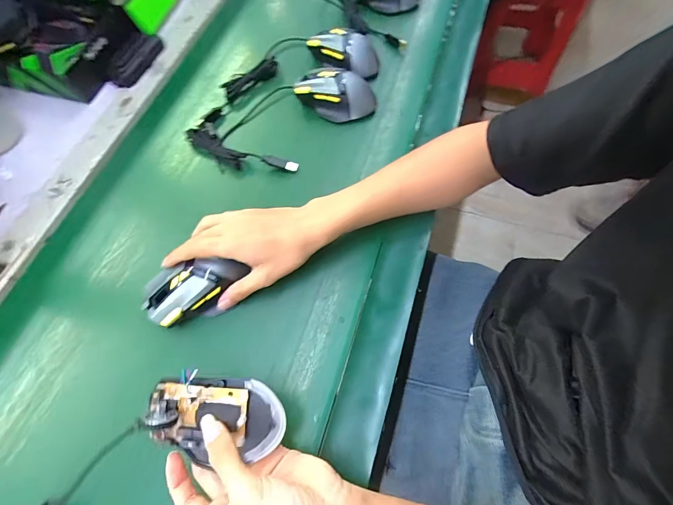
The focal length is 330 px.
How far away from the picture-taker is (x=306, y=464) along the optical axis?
0.271 metres

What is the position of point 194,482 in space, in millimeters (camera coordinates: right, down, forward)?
(-119, 192, 275)

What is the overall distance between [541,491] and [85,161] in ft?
2.147

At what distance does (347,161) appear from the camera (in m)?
0.452

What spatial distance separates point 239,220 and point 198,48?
392mm

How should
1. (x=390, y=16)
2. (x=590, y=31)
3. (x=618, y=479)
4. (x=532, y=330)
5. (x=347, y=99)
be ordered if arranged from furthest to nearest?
(x=590, y=31) → (x=390, y=16) → (x=347, y=99) → (x=532, y=330) → (x=618, y=479)

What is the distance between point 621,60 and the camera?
0.265m

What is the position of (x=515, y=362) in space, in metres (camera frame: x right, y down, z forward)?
(0.178, 0.110, 0.328)

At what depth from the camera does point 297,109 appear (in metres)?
0.484

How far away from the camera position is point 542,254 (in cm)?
113.9

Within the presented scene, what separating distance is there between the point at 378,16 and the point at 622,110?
43.6cm

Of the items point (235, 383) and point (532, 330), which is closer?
point (235, 383)

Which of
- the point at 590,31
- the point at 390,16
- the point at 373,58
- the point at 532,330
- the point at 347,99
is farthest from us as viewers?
the point at 590,31

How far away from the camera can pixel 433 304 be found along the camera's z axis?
1.540 feet

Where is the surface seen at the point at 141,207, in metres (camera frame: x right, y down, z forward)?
(-0.329, -0.075, 0.555)

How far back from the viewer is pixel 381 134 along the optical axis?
0.460 meters

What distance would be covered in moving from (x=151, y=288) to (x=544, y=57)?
1.532m

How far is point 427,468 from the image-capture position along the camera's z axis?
369 millimetres

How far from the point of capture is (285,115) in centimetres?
47.8

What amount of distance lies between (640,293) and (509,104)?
1337mm

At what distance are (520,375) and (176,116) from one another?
55.5cm

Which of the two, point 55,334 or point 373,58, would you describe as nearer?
point 55,334

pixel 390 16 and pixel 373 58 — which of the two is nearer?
pixel 373 58
